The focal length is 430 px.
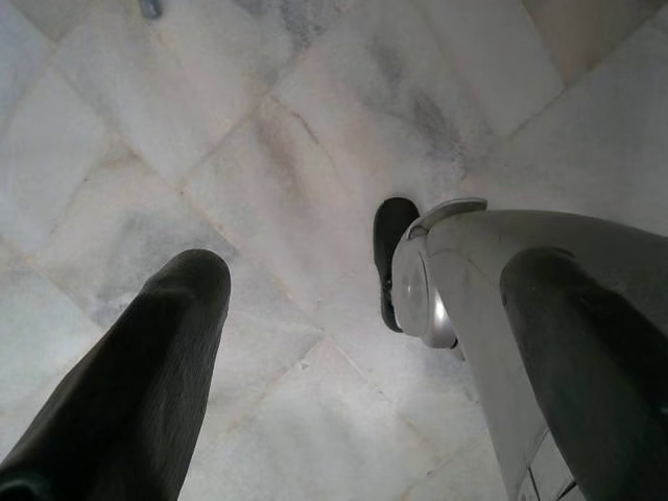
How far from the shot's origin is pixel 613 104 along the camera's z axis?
1.876 feet

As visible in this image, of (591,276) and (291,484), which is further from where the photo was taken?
(291,484)

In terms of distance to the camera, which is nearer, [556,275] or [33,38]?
[556,275]

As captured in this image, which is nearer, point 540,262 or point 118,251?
point 540,262

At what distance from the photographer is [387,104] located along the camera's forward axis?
581 mm

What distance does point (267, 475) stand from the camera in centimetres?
65.6

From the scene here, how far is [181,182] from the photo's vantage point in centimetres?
60.6

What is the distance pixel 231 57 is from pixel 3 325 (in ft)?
1.75

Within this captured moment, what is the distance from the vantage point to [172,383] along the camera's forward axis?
2.61 inches

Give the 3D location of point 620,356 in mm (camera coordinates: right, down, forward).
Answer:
(42, 16, 63)

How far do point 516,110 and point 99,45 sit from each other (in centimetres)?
58.1

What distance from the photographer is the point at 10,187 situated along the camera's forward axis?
619 millimetres

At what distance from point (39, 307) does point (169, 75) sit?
1.312 feet

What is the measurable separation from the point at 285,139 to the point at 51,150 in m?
0.34

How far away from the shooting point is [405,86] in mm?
578

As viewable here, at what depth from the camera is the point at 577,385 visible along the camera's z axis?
72 mm

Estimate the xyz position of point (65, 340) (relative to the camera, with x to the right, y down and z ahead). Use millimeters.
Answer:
(-417, 139, 646)
